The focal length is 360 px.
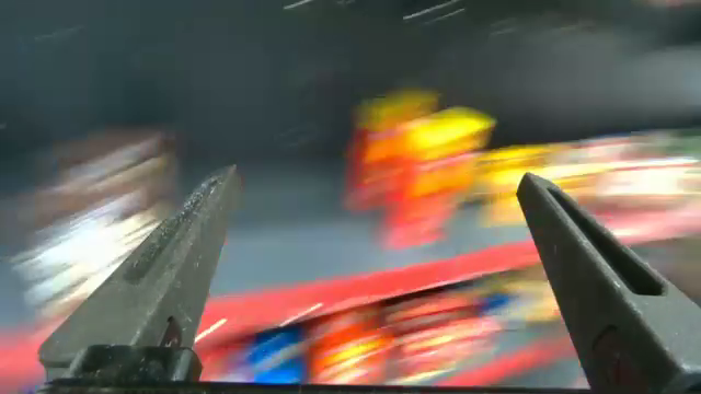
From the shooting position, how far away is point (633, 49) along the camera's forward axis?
0.853 m

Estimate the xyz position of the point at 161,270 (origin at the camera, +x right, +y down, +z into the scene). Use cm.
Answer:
(-4.3, 1.6, 8.1)

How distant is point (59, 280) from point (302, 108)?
1.506ft

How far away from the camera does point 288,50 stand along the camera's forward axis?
630 mm

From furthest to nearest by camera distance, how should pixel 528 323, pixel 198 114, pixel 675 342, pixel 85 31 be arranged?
pixel 528 323 → pixel 198 114 → pixel 85 31 → pixel 675 342

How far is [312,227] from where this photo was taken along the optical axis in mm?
593

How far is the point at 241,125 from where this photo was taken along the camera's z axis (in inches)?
25.82

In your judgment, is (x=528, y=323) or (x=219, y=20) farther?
(x=528, y=323)

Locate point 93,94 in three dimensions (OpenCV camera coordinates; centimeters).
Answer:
(-39.9, -16.1, 54.6)

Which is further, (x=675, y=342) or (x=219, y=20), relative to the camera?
(x=219, y=20)

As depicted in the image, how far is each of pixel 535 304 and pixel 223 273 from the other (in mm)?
980

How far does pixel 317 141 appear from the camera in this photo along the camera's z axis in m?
0.730

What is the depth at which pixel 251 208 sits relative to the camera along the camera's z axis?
24.04 inches

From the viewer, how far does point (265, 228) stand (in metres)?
0.570

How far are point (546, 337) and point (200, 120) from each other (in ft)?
3.632

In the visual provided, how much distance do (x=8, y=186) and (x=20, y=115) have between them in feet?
0.354

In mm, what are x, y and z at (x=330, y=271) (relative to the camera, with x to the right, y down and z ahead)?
(-30, 103, 506)

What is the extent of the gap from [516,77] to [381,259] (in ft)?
1.990

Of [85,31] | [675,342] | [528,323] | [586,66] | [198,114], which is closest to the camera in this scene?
[675,342]

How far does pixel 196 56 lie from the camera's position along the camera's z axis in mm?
579

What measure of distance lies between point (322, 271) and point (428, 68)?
0.499 metres

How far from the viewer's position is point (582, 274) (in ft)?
0.294

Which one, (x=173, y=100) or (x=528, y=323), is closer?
(x=173, y=100)
